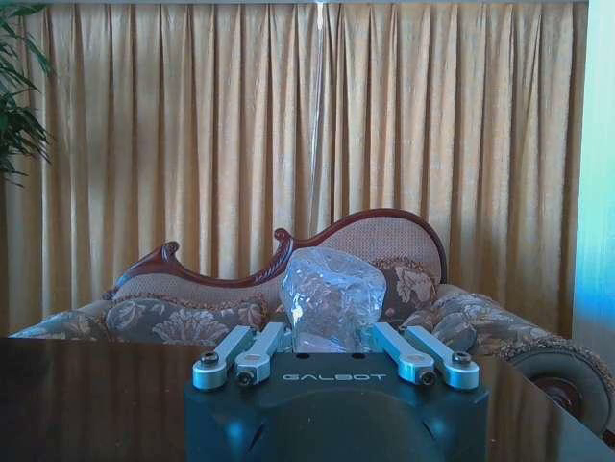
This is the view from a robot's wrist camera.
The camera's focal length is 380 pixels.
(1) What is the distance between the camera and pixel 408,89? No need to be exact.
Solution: 2.4 m
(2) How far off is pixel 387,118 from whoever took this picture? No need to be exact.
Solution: 2.4 m
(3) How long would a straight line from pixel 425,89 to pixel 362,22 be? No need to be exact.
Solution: 0.6 m
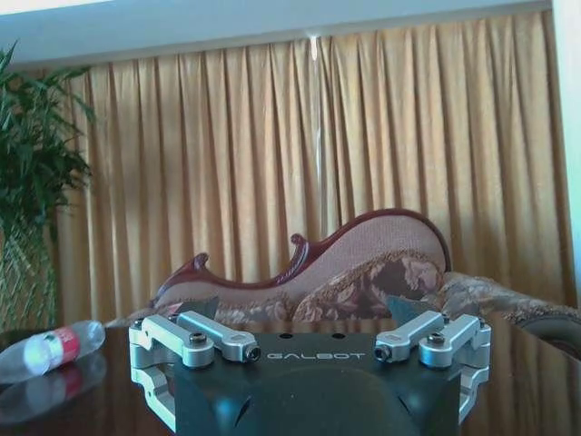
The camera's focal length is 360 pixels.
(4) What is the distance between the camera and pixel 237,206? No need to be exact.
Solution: 2.6 m
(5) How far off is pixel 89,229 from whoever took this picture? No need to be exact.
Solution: 2.7 m
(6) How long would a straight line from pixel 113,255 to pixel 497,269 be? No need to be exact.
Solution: 2.7 m
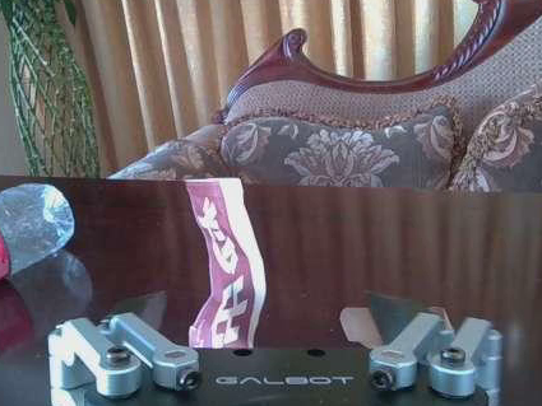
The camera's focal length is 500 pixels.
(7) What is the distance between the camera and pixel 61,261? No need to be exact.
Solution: 0.4 m
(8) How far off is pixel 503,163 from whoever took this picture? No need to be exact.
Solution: 1.2 m
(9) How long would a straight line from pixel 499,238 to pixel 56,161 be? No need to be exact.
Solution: 2.0 m
